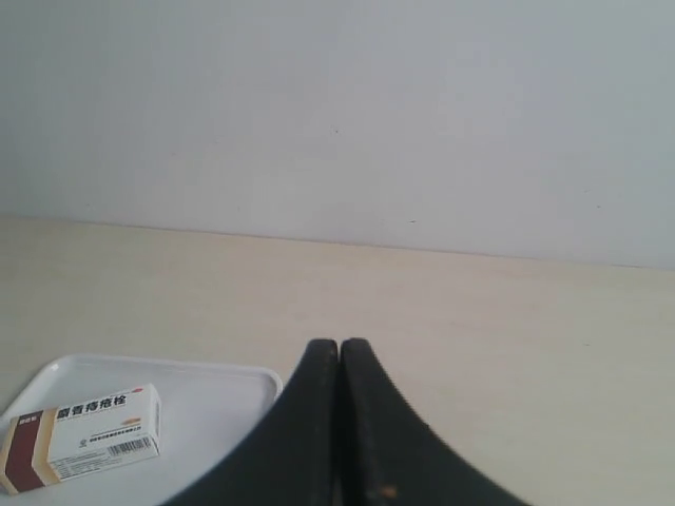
The range from the camera to the surface at column 88, row 45 is 654 millimeters.
In this image, the depth of the surface at column 515, row 349 is roughly 529 millimeters.
The distance from the camera to the surface at column 97, row 220 comes out to 838 millimeters.
